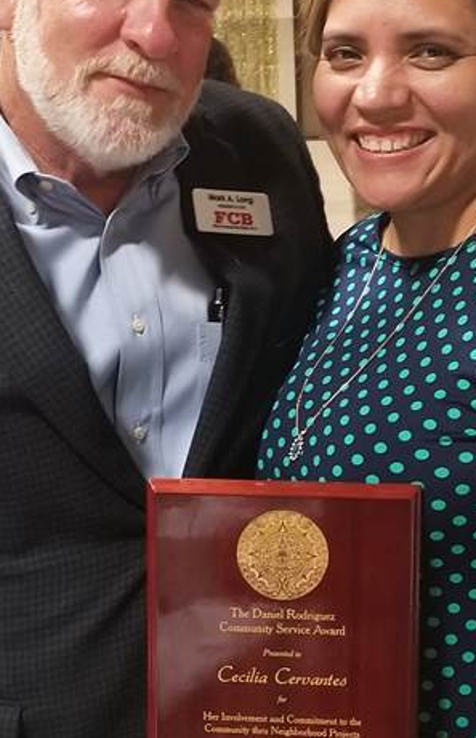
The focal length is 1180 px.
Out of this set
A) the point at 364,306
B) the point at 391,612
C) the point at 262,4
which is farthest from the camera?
the point at 262,4

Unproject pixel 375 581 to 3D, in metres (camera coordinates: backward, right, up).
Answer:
(-1.16, 0.14, -0.21)

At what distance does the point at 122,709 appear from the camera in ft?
4.50

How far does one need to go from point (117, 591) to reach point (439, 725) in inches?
15.0

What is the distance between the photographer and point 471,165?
131cm

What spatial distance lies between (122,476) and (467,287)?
43 cm

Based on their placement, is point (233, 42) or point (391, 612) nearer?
point (391, 612)

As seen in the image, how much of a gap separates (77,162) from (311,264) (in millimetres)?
345

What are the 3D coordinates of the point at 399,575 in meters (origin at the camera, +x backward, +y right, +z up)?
(-1.16, 0.16, -0.20)

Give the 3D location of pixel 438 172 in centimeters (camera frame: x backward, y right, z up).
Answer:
(-130, 22, 22)

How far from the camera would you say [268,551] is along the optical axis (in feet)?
3.81

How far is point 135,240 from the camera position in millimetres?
1437

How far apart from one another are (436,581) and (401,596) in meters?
0.10

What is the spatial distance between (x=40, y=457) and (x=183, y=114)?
0.43 m

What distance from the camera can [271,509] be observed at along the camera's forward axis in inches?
45.4

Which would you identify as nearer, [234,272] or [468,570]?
[468,570]

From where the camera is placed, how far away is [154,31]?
1.29 metres

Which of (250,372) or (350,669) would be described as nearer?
(350,669)

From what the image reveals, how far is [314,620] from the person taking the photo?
3.87 feet

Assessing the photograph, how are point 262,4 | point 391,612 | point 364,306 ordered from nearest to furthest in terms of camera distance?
point 391,612 → point 364,306 → point 262,4

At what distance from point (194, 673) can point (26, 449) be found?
11.9 inches

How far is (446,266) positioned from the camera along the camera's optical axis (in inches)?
52.0

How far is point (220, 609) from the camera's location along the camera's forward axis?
1.19 m
